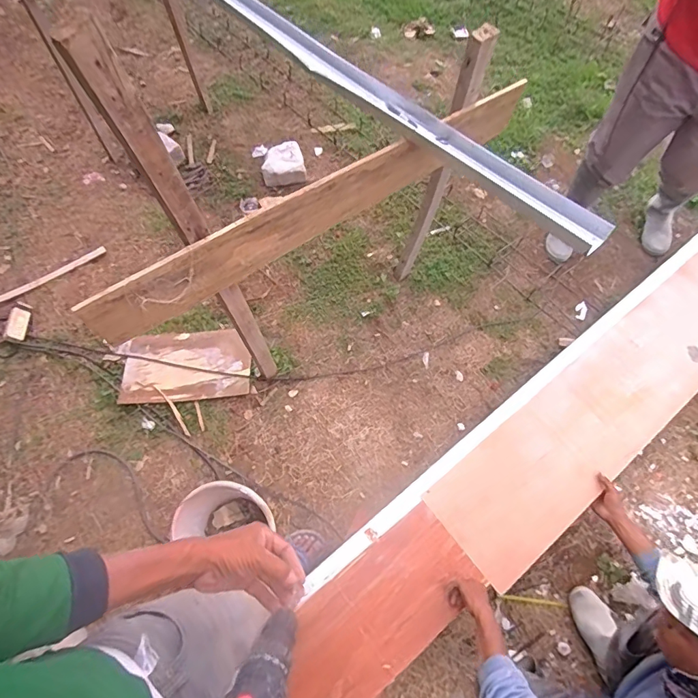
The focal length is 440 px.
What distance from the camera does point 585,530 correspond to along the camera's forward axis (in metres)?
1.367

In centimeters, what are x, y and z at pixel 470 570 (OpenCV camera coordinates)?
(33.2, 60.5, 121.0)

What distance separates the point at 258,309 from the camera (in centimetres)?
179.3

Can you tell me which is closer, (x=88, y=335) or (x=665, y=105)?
(x=665, y=105)

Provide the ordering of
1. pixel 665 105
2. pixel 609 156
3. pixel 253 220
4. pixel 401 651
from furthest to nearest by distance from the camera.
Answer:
pixel 609 156, pixel 665 105, pixel 401 651, pixel 253 220

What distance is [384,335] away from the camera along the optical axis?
1.742 meters

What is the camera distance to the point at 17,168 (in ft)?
7.070

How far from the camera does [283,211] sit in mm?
1000

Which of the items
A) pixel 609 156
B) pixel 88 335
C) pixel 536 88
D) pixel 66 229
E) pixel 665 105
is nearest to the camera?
pixel 665 105

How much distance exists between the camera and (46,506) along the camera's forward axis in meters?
1.451

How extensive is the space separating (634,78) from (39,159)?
2.617 meters

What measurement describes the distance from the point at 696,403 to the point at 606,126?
0.977 meters

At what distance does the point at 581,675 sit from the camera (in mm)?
1220

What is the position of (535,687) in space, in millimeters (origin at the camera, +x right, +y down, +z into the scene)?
(419, 760, 996)

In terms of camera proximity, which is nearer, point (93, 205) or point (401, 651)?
point (401, 651)

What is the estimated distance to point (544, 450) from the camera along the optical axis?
4.365ft

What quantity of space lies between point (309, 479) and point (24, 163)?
2114mm

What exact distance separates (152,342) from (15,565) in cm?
140.4

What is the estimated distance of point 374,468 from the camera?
149.2 centimetres

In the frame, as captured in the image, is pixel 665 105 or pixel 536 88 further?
pixel 536 88

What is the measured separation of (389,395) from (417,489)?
0.417 meters

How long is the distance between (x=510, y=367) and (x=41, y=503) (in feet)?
5.514

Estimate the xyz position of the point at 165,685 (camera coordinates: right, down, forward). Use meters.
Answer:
(-0.203, 0.372, 0.491)
